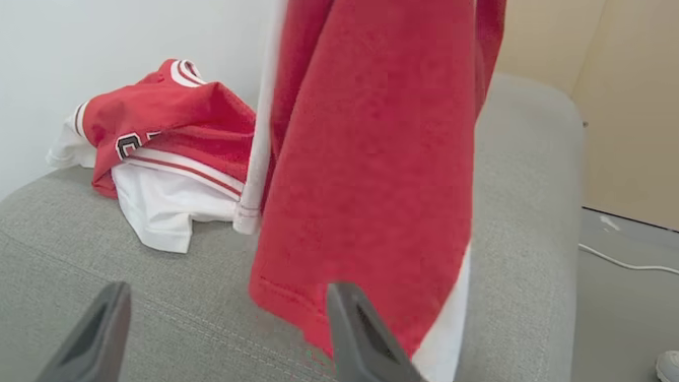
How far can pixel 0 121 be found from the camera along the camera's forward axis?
565mm

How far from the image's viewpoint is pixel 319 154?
255mm

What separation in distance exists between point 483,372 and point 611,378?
2.364ft

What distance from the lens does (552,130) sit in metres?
0.892

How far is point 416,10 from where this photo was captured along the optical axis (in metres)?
0.238

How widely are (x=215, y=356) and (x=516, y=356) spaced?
0.717 ft

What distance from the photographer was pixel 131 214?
41.6 cm

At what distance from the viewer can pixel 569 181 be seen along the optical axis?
0.748 m

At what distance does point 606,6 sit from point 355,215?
1.488 metres

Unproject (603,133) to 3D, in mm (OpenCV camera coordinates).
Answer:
(725, -148, 1581)

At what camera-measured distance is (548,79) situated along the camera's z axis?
1.580 metres

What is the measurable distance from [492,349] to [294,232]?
7.56 inches

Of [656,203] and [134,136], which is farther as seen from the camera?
[656,203]

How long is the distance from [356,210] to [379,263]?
0.028 meters

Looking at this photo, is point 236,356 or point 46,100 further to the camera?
point 46,100

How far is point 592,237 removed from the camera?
1493 millimetres

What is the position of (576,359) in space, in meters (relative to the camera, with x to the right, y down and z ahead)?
(0.436, 0.312, 0.960)

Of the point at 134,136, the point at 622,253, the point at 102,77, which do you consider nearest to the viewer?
the point at 134,136

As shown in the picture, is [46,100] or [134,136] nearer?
[134,136]

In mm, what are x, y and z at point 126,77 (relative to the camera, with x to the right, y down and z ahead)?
(-331, -183, 759)

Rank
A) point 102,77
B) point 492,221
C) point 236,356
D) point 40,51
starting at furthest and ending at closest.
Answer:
1. point 102,77
2. point 40,51
3. point 492,221
4. point 236,356

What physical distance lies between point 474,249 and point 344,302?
0.368 meters

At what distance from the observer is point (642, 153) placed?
1560mm
